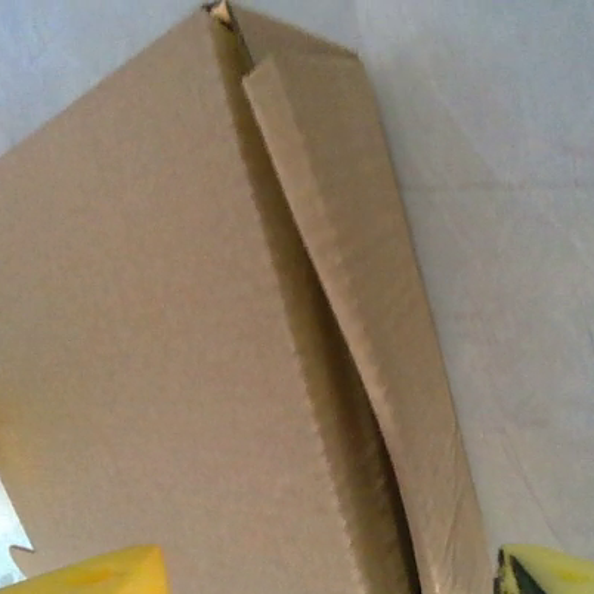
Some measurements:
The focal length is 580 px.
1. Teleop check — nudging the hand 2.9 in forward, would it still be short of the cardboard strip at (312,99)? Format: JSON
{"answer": false}
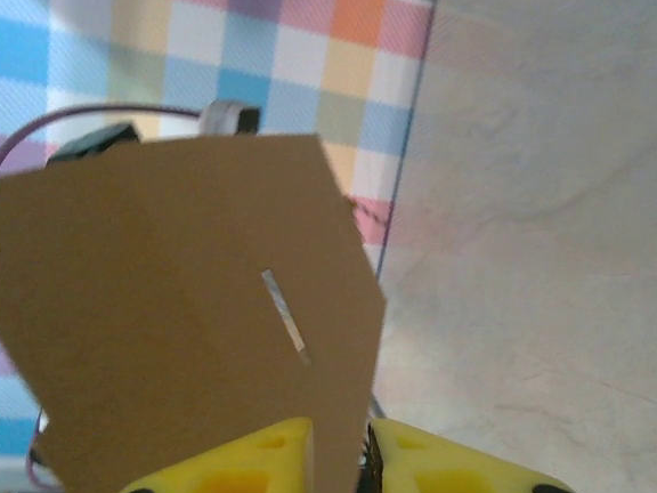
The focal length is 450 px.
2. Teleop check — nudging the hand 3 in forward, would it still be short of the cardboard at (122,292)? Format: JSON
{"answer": false}
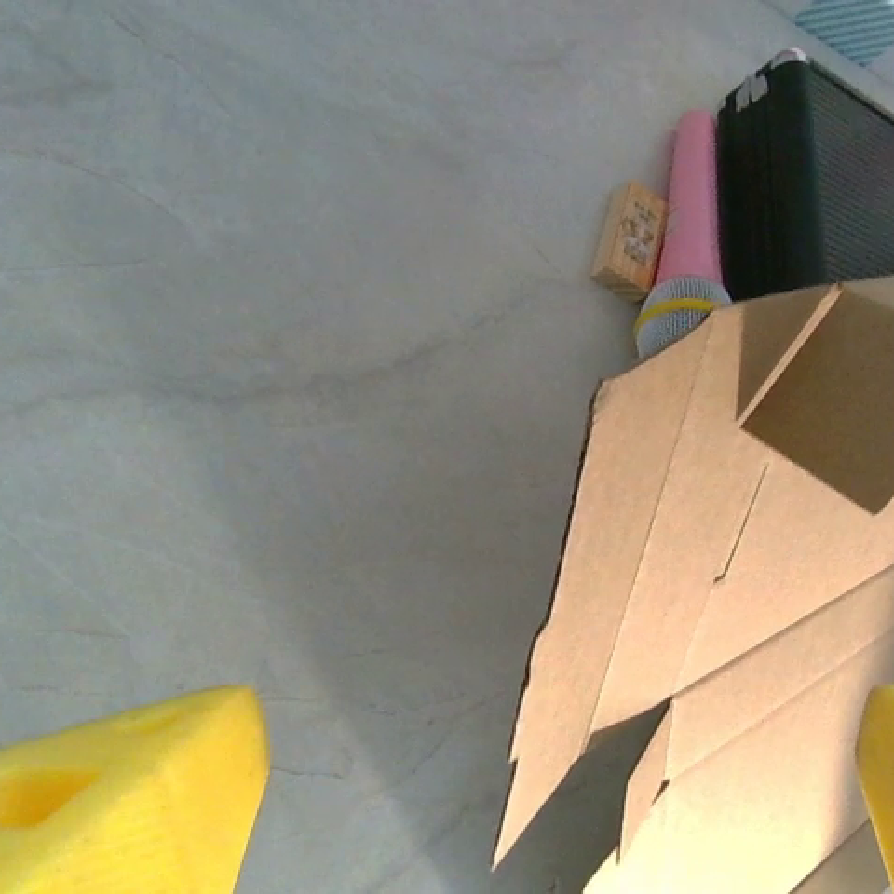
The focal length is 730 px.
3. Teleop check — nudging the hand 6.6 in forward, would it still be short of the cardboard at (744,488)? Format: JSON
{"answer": false}
